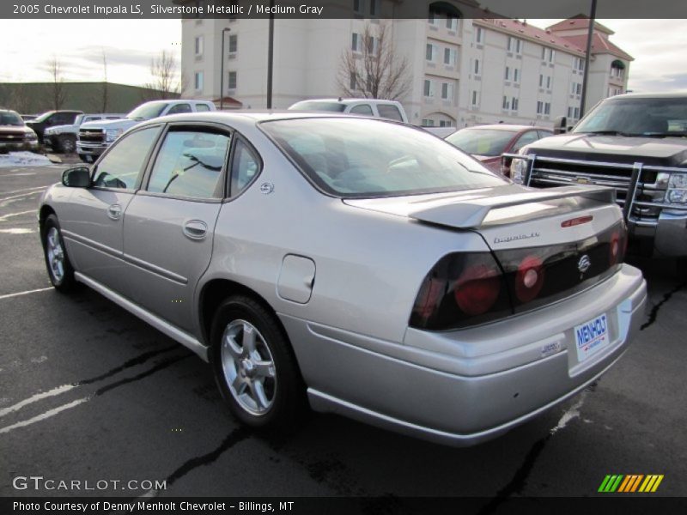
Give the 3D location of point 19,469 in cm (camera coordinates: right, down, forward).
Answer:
(-147, 96, 263)

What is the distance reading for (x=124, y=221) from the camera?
372cm

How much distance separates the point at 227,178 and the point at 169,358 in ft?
4.82

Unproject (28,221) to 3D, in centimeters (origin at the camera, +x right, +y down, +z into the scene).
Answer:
(-462, -52, 853)

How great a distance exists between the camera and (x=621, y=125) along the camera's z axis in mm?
6812

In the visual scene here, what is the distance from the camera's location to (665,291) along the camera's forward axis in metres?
5.68

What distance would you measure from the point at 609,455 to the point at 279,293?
1.79 metres

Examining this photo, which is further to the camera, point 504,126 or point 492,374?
point 504,126

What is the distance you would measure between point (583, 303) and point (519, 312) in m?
0.44

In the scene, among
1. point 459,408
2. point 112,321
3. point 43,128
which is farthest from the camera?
point 43,128

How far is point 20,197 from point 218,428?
9.99 m

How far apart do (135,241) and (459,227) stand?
222 cm

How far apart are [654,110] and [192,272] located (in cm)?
604

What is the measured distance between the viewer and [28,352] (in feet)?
12.8

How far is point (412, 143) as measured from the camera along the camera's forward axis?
3.51 m

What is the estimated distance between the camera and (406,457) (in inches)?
110

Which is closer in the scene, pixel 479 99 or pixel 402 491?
pixel 402 491

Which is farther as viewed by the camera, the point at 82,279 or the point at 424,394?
the point at 82,279

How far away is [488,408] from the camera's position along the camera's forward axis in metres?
2.12

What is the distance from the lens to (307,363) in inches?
98.9

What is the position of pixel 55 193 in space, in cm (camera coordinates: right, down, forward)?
(-243, -54, 490)

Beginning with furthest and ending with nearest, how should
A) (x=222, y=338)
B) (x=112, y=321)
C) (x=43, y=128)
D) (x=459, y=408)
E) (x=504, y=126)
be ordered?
(x=43, y=128)
(x=504, y=126)
(x=112, y=321)
(x=222, y=338)
(x=459, y=408)

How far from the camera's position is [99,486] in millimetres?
2533
